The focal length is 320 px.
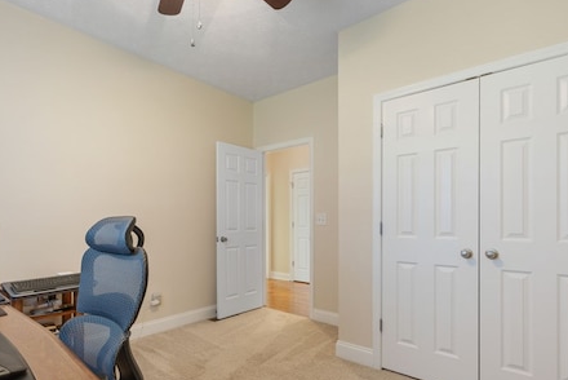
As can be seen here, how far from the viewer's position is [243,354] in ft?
8.39

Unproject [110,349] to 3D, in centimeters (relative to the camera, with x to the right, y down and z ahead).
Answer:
(-65, 60, 108)

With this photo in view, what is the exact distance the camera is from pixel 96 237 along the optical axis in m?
1.29

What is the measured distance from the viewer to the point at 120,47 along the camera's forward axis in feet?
9.41

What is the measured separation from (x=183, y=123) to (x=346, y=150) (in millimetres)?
1789

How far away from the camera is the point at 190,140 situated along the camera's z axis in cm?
350

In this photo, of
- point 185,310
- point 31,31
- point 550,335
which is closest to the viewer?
point 550,335

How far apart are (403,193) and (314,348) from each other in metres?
1.52

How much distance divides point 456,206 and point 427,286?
0.58 m

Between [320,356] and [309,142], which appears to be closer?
[320,356]

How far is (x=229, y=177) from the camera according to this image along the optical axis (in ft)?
12.3

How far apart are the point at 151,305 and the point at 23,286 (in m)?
1.22

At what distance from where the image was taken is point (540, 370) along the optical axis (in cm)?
194

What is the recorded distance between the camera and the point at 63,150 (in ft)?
8.06

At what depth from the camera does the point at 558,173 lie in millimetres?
1998

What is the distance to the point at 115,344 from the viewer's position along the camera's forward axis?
3.56 ft

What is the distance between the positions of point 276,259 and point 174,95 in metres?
3.79

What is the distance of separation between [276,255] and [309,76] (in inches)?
140

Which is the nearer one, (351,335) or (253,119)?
(351,335)

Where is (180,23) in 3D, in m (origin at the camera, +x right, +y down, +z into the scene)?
(-0.84, -1.30, 2.57)

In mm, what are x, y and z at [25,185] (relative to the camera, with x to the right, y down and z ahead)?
(-1965, -35, 2213)

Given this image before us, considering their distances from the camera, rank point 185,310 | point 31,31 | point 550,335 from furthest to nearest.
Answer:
1. point 185,310
2. point 31,31
3. point 550,335

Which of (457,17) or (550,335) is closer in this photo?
(550,335)
